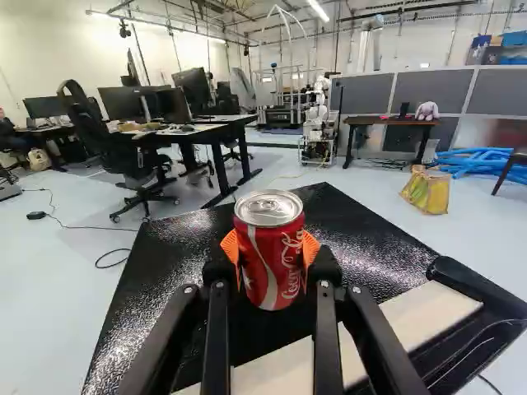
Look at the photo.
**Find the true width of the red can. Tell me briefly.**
The width of the red can is 5 centimeters.

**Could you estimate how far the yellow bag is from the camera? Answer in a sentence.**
Measured from the camera, the yellow bag is 175 centimeters away.

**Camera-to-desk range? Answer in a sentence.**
In camera coordinates, the desk has a depth of 244 centimeters.

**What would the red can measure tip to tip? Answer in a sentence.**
The maximum extent of the red can is roughly 12 centimeters.

